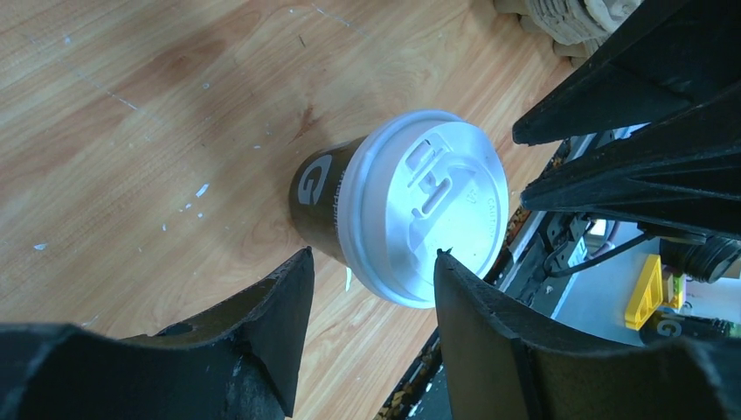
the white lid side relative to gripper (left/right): right
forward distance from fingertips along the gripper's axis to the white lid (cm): 2.0
